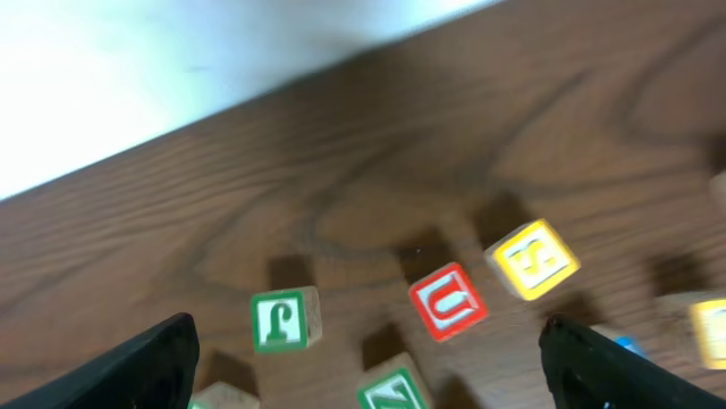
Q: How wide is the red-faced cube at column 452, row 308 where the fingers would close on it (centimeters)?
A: Around 3.0 centimeters, I'd say.
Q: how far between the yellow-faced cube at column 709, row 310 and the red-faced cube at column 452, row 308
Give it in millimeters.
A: ~117 millimeters
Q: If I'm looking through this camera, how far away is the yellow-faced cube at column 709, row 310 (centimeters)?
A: About 16.9 centimeters from the camera.
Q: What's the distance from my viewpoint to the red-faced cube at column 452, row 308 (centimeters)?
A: Depth: 18.5 centimeters.
